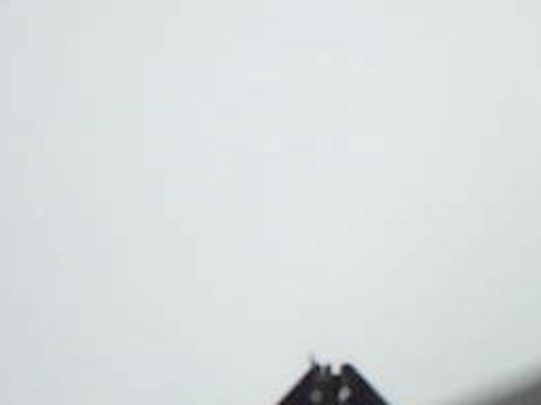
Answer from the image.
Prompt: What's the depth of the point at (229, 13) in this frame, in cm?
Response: I'd estimate 77.5 centimetres.

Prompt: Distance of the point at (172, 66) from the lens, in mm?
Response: It's 770 millimetres away.

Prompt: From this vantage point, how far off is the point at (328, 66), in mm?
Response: Close to 788 millimetres.

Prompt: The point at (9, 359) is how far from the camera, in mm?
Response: Roughly 756 millimetres from the viewpoint.

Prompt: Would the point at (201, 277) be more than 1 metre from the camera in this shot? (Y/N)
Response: N

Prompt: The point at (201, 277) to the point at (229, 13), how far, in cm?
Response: 21.4 centimetres or so.

